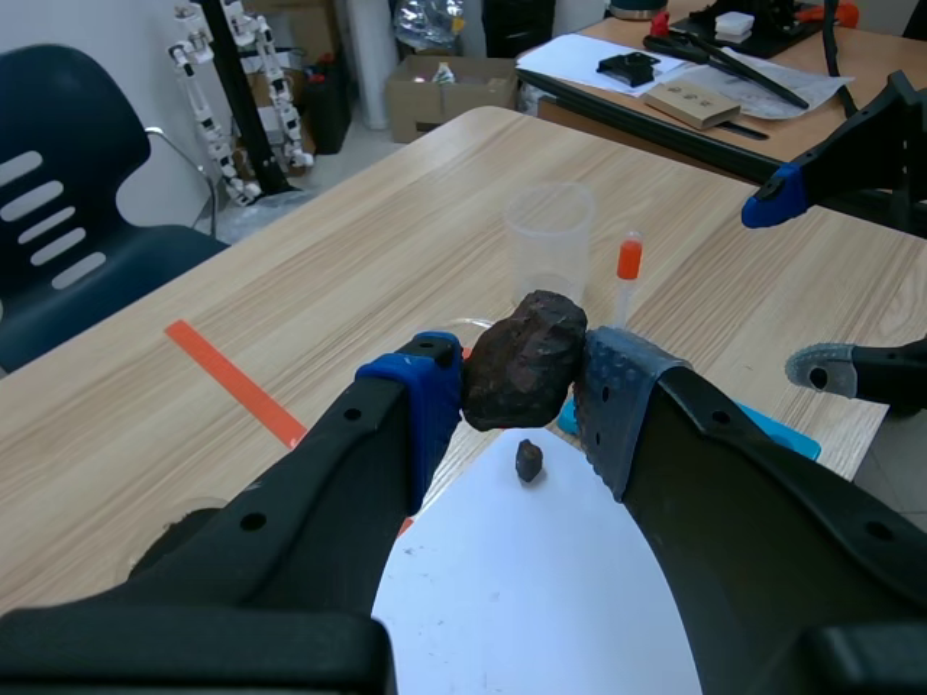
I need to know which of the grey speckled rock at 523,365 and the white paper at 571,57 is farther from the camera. the white paper
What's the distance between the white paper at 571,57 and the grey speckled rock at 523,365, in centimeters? approx. 89.5 cm
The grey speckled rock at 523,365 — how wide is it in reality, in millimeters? approx. 26 mm
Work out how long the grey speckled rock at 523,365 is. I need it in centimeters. approx. 4.0 cm
